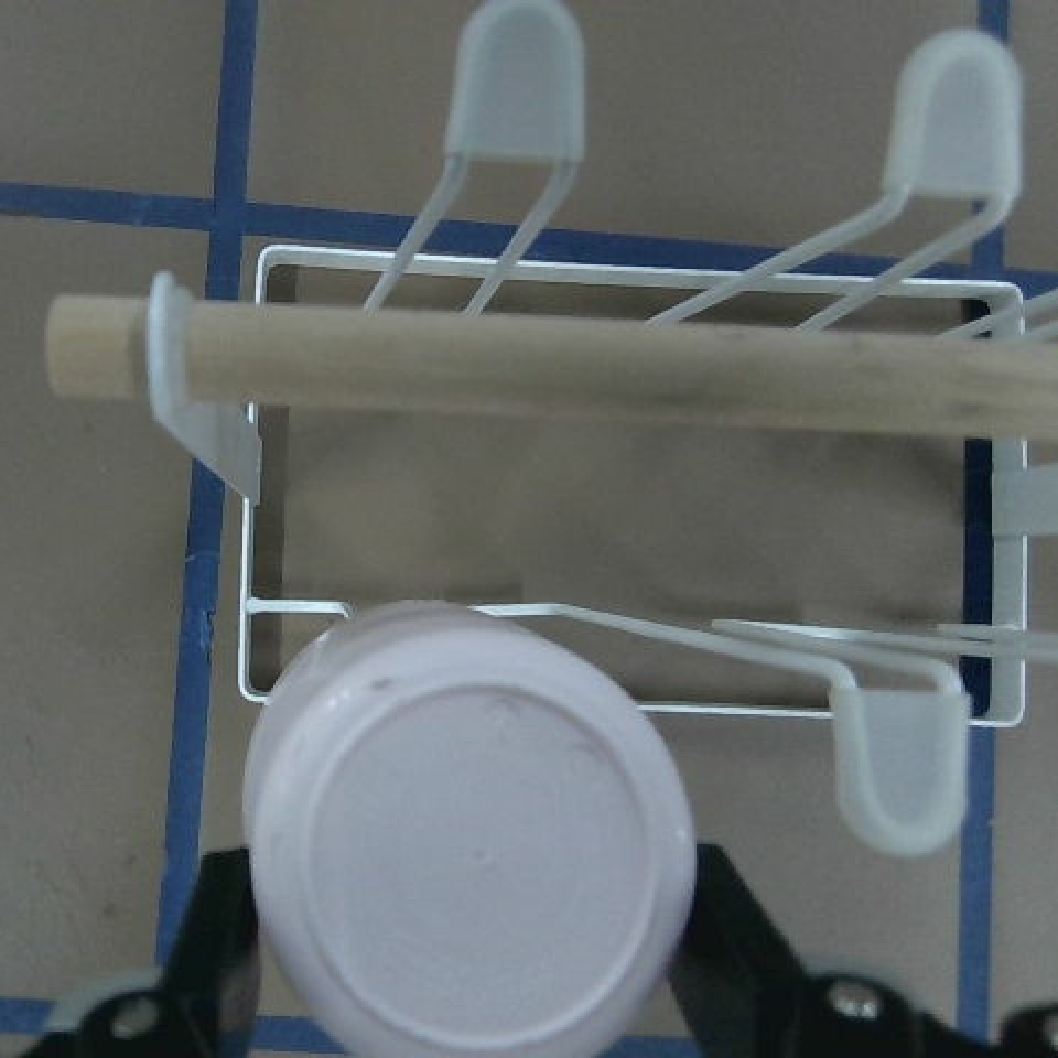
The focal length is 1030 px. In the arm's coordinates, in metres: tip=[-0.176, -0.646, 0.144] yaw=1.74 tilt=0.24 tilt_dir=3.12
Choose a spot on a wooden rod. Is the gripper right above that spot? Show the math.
Wooden rod: at (270, 353)
Going straight down, the gripper lands at: (459, 898)
Gap right in the image ≈ -0.026 m
Gap up in the image ≈ 0.077 m
Image right, in the arm's axes = (cos(yaw), sin(yaw)) = (cos(1.74), sin(1.74)) = (-0.168, 0.986)
Image up, in the arm's axes = (-sin(yaw), cos(yaw)) = (-0.986, -0.168)
Move = gap right × image right + gap up × image up = -0.026 × (-0.168, 0.986) + 0.077 × (-0.986, -0.168) = (-0.072, -0.039) m
Target = tip + move = (-0.176, -0.646) + (-0.072, -0.039) = (-0.248, -0.685) m
Length of the move = √((-0.072)² + (-0.039)²) = 0.082 m
Lined up (within 0.02 m)? 0.082 ≥ 0.02, so no
